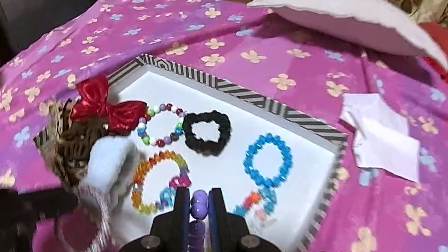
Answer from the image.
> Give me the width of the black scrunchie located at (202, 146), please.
Roughly 0.055 m
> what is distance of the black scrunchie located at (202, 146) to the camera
Roughly 0.273 m
